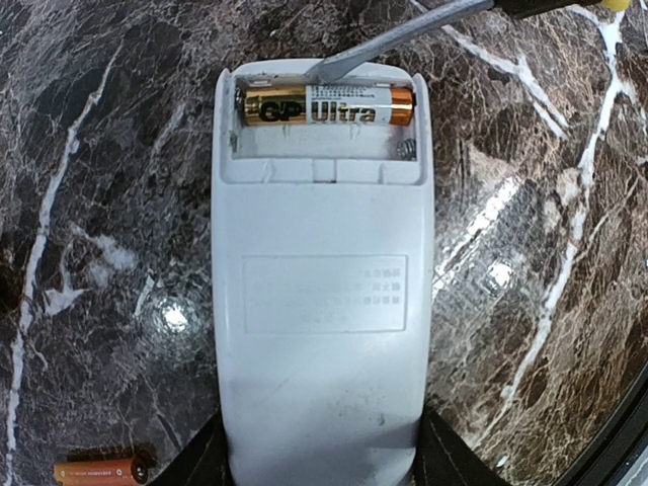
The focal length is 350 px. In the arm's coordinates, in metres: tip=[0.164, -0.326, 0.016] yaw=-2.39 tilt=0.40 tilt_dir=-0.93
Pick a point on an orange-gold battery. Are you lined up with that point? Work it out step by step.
Orange-gold battery: at (291, 105)
Going straight down, the gripper lands at: (323, 428)
Offset right in the image: about -0.007 m
Offset up in the image: about 0.089 m
Image right, in the arm's axes = (cos(yaw), sin(yaw)) = (cos(-2.39), sin(-2.39)) = (-0.731, -0.683)
Image up, in the arm's axes = (-sin(yaw), cos(yaw)) = (0.683, -0.731)
Move = offset right * image right + offset up * image up = -0.007 * (-0.731, -0.683) + 0.089 * (0.683, -0.731) = (0.066, -0.060) m
New position = tip + move = (0.164, -0.326) + (0.066, -0.060) = (0.230, -0.386) m
Length of the move = sqrt(0.066^2 + (-0.060)^2) = 0.089 m
Lined up (within 0.02 m)? 0.089 >= 0.02, so no
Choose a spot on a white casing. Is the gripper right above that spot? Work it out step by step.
White casing: at (322, 263)
Going straight down, the gripper lands at: (323, 428)
Offset right in the image: about 0.000 m
Offset up in the image: about 0.051 m
Image right, in the arm's axes = (cos(yaw), sin(yaw)) = (cos(-2.39), sin(-2.39)) = (-0.731, -0.683)
Image up, in the arm's axes = (-sin(yaw), cos(yaw)) = (0.683, -0.731)
Move = offset right * image right + offset up * image up = 0.000 * (-0.731, -0.683) + 0.051 * (0.683, -0.731) = (0.035, -0.037) m
New position = tip + move = (0.164, -0.326) + (0.035, -0.037) = (0.199, -0.363) m
Length of the move = sqrt(0.035^2 + (-0.037)^2) = 0.051 m
Lined up (within 0.02 m)? 0.051 >= 0.02, so no
